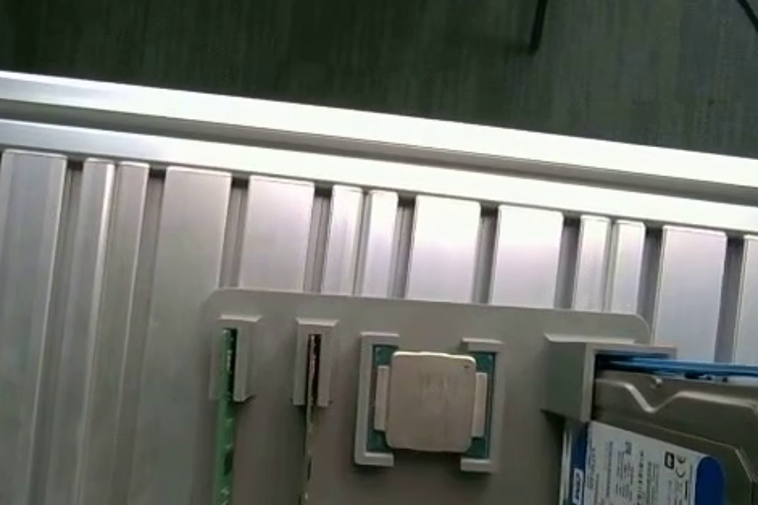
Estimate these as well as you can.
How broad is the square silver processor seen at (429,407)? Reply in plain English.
For the square silver processor seen at (429,407), the width is 1.5 inches.
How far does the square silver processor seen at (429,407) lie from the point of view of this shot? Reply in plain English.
The distance between the lens and the square silver processor seen at (429,407) is 11.0 inches.
